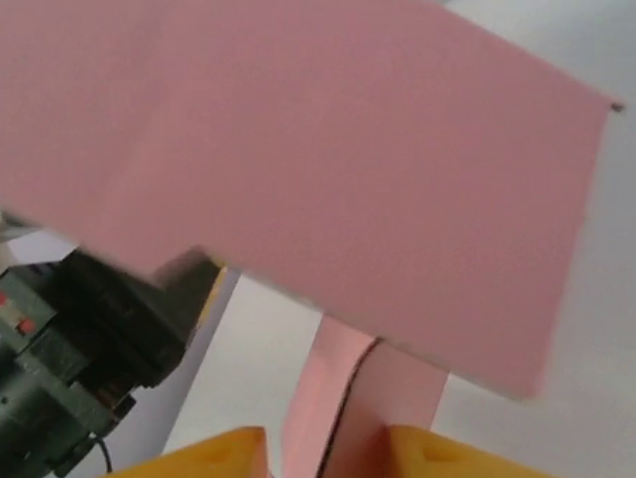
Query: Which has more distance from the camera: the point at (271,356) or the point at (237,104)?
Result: point at (271,356)
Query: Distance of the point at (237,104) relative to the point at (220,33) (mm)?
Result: 10
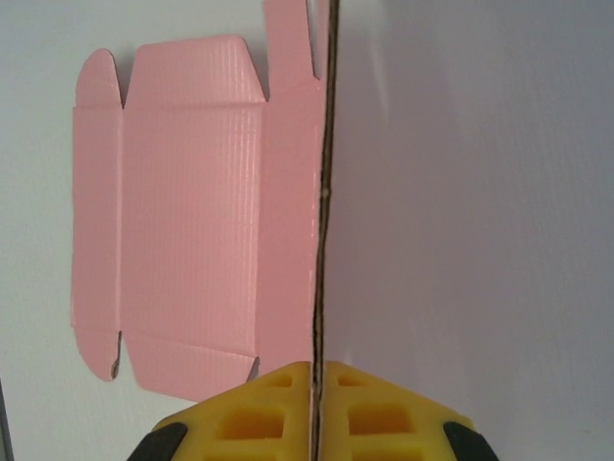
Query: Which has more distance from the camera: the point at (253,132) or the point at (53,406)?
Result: point at (53,406)
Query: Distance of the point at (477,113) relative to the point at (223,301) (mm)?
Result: 167
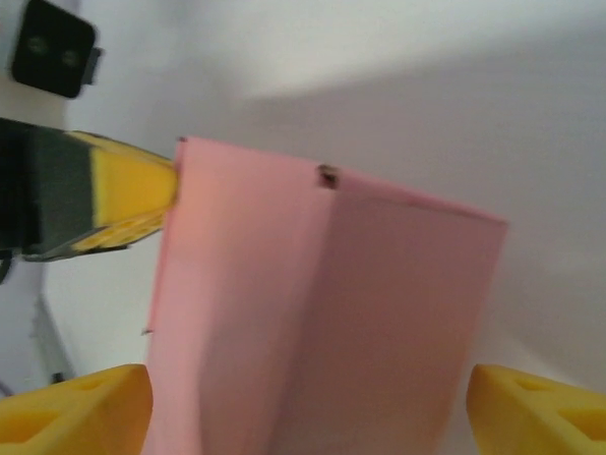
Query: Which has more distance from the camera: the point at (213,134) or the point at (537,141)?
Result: point at (213,134)
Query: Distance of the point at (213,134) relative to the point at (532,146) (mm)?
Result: 183
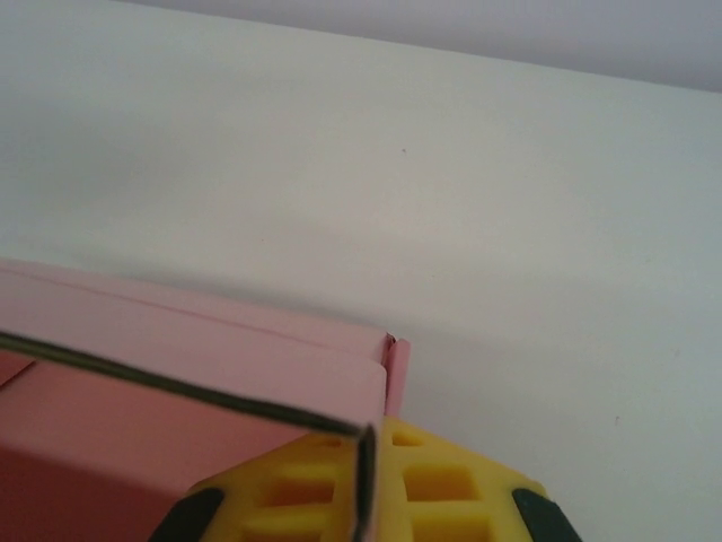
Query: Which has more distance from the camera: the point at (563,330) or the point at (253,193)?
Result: point at (253,193)
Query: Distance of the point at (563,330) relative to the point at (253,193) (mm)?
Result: 185
